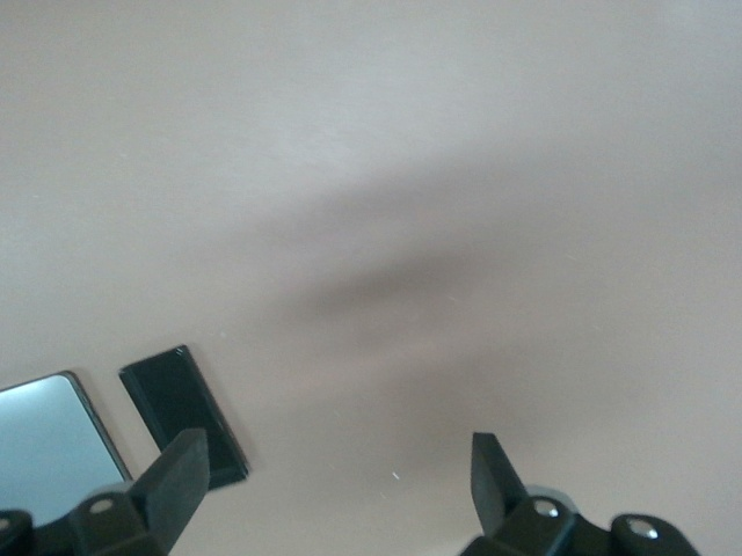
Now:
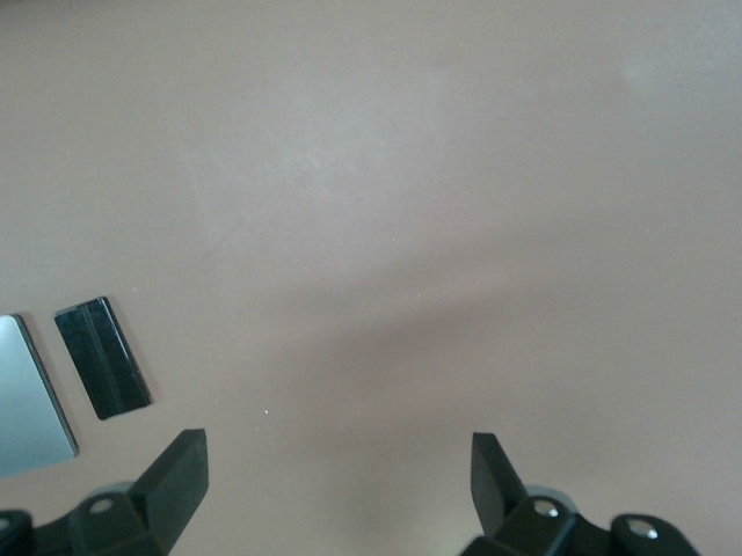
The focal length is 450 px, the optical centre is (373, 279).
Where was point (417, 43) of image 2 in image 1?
out of view
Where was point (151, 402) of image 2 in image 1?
[249, 472]
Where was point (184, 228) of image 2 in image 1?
[288, 251]
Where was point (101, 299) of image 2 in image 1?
[179, 349]
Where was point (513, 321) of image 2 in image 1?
[712, 351]
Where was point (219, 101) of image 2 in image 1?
[335, 72]
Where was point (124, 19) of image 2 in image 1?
out of view
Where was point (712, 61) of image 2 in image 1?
out of view
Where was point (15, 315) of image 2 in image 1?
[66, 373]
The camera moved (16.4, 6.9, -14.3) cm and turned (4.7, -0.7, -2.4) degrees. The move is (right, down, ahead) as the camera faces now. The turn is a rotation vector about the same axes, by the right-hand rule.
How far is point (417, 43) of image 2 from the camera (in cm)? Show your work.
Match in image 1: out of view, so can't triangulate
Estimated depth ≈ 52.3 cm
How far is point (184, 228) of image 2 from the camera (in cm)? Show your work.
Match in image 1: (288, 251)
Lens distortion: small
With the camera's turn undone = (288, 251) rotated by (-4.7, 0.7, 2.4) degrees = (294, 285)
Shift in x = 294 - 184 = 110 px
Pixels from centre = 294 - 373 = -79 px
Depth = (focal length · move right - pixels from centre · move ahead) / shift = (450 · 16.4 - (-79) · (-14.3)) / 110 = (7380 - 1129.7) / 110 = 6250.3 / 110 = 56.8 cm
